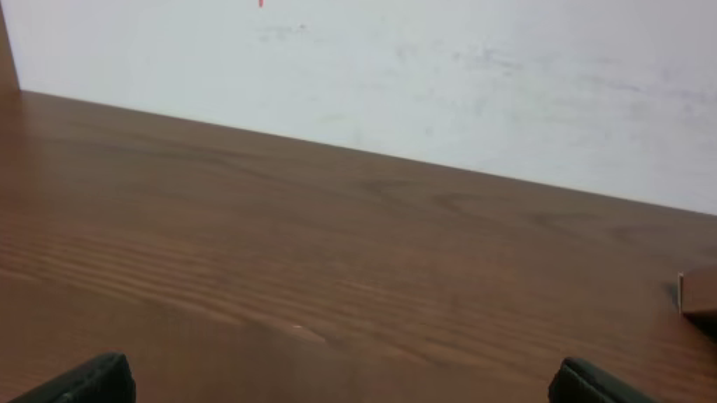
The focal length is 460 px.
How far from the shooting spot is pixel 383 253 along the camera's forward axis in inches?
17.08

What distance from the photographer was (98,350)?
0.289 m

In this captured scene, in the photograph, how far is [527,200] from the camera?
1.905 ft

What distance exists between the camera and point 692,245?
1.762ft

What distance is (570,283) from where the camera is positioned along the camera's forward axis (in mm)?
437

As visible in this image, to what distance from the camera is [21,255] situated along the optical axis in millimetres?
358

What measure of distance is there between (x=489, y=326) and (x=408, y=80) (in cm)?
34.8

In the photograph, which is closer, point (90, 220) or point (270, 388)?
point (270, 388)

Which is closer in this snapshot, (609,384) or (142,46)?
(609,384)

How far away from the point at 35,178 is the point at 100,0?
0.920 ft

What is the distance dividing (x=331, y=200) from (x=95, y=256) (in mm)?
242

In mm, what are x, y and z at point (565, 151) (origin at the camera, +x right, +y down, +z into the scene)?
(271, -65, 611)

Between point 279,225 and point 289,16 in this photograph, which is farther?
point 289,16

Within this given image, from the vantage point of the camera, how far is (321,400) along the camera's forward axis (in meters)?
0.281

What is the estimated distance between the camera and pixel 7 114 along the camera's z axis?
59.7cm

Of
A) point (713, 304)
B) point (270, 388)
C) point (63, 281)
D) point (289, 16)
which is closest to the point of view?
point (270, 388)

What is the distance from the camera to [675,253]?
20.26 inches

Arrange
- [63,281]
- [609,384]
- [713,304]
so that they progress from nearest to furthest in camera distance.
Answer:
[609,384] → [63,281] → [713,304]

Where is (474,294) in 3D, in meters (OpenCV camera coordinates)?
(0.101, 0.082, 0.400)

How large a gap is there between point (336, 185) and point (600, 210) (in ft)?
1.098

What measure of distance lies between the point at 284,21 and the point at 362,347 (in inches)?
17.05

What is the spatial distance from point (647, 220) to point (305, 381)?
0.498m

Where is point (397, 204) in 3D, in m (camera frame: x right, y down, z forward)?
(0.043, 0.004, 0.523)
